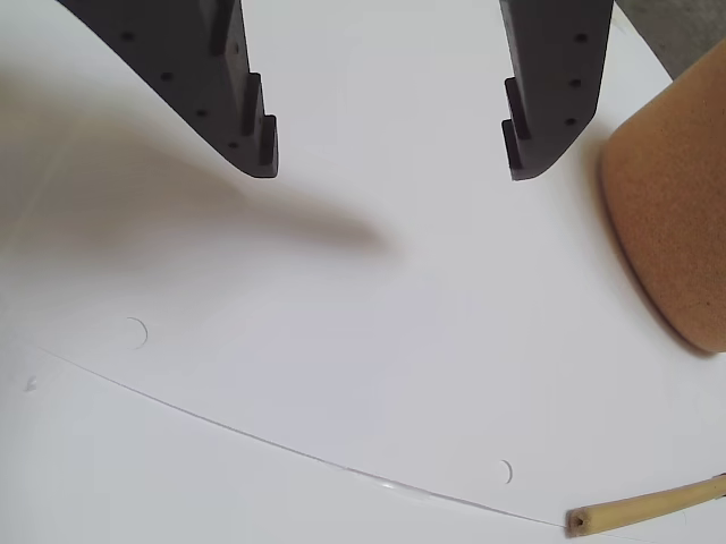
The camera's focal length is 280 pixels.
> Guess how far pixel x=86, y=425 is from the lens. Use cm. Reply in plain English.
The z-distance from the camera to pixel x=86, y=425 is 7.6 cm.
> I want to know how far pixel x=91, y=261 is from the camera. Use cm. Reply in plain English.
From the viewpoint of this photo, pixel x=91, y=261 is 8.9 cm away.
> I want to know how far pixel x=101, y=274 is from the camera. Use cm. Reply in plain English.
Measured from the camera, pixel x=101, y=274 is 8.9 cm away.
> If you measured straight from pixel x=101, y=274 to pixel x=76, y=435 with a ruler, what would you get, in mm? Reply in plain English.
Pixel x=76, y=435 lies at a distance from pixel x=101, y=274 of about 46 mm.
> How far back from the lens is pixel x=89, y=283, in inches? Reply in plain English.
From where the picture was taken, pixel x=89, y=283 is about 3.4 in away.
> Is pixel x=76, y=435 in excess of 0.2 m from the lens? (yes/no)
no
